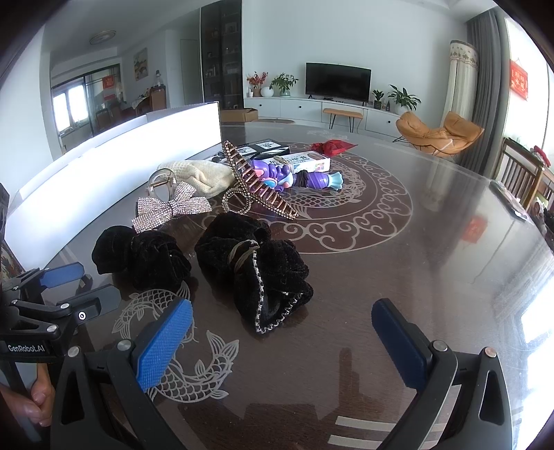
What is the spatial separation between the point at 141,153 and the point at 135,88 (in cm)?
562.0

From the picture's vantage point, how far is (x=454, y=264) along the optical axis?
16.8 cm

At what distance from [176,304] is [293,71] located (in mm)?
3293

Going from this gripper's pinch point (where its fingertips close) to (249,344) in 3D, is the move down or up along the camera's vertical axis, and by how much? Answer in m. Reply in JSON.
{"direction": "down", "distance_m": 0.032}

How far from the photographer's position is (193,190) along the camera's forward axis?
209 millimetres

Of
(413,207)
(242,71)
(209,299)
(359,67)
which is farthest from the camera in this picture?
(242,71)

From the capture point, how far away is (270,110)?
8.810 feet

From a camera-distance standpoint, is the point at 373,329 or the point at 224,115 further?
the point at 224,115

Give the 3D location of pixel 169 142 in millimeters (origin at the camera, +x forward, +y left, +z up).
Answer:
(319, 198, 172)

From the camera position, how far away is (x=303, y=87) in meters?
2.449

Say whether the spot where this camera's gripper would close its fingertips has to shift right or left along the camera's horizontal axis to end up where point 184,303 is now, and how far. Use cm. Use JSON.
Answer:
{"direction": "left", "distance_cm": 5.0}

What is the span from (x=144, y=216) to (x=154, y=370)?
0.149 meters

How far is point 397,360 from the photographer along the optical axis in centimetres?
7.1

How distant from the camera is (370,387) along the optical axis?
3.84 inches

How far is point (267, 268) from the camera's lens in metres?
0.132

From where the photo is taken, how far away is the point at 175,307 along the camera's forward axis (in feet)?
0.300

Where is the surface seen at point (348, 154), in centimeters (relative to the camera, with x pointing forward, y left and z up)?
(38.2, -13.7, 16.4)

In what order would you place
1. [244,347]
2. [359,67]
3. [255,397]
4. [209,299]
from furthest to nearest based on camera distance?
[359,67] → [209,299] → [244,347] → [255,397]

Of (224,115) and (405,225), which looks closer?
(405,225)

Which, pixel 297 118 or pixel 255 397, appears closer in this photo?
pixel 255 397

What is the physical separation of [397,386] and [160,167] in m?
0.319

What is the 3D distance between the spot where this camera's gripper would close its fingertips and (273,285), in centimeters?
0.9

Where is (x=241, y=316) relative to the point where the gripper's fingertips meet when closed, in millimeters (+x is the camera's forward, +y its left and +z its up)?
(9, 27, -19)

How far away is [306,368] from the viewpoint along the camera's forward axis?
0.365 feet

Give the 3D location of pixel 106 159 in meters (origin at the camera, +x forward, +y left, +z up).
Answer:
(0.219, 0.254, 0.114)

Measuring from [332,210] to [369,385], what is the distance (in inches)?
7.16

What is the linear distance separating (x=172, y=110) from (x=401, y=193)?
1.825 feet
